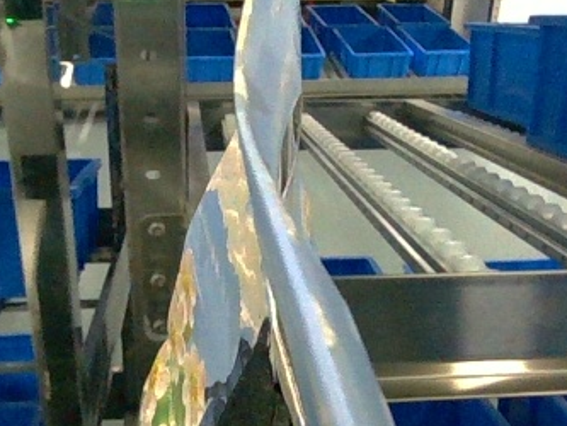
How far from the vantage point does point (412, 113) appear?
132.6cm

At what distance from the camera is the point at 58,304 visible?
1.845 ft

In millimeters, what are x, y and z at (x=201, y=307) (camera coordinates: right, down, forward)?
(-16, 19, 136)

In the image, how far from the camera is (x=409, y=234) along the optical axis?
70.3cm

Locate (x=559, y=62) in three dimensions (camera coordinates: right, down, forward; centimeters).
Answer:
(33.8, -18.6, 87.1)

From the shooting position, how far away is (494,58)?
4.120 feet

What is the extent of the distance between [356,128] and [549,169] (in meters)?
0.52

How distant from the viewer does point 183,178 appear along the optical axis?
21.82 inches

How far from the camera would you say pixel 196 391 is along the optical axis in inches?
5.27

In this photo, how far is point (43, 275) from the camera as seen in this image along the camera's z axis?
0.55 m

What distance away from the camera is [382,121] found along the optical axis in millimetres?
1291

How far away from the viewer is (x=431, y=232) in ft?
2.23

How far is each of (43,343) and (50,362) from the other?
0.02 metres

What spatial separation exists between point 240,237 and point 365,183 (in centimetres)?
76.9

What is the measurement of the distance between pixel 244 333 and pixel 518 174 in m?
0.91

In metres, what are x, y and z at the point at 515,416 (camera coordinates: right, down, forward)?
(0.384, 0.341, 1.178)
